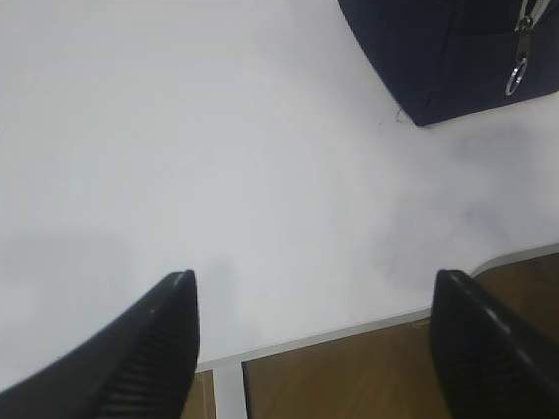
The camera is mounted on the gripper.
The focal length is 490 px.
Q: How far from the tips of my gripper is the zipper at (526, 21)? [metres]
A: 0.305 metres.
Q: what correction lines the end effector up with the bag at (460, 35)? horizontal and vertical
[metres]
A: 0.105 metres to the right and 0.043 metres up.
Q: In the approach direction, what's the distance between the fingertips and the bag? [metres]
A: 0.258 metres.
